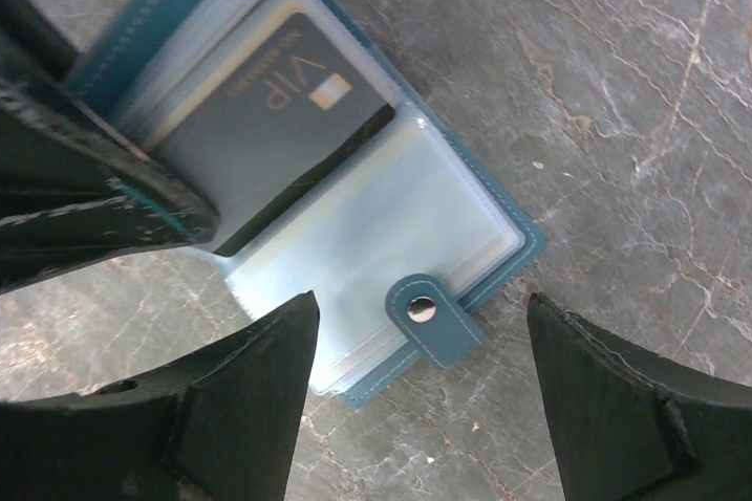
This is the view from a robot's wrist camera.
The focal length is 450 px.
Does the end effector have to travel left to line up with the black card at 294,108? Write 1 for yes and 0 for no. 1
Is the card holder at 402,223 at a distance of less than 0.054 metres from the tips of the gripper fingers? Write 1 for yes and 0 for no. 1
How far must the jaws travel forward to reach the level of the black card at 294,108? 3.5 centimetres
